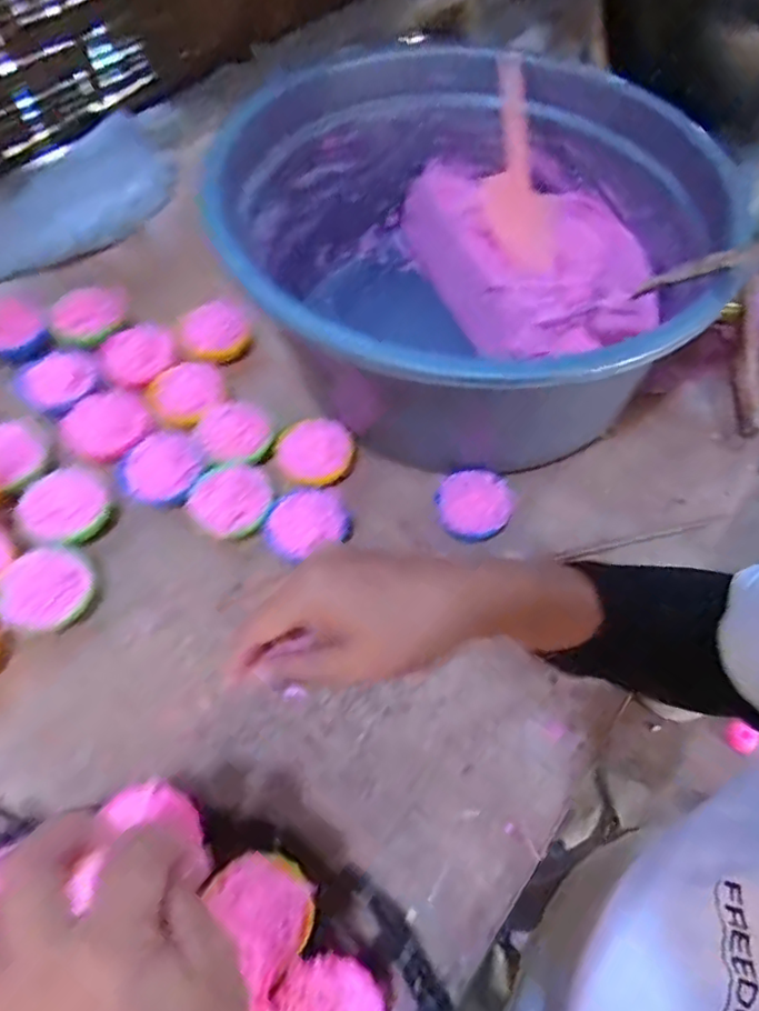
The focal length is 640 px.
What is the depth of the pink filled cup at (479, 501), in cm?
52.4
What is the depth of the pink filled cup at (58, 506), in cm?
48.5
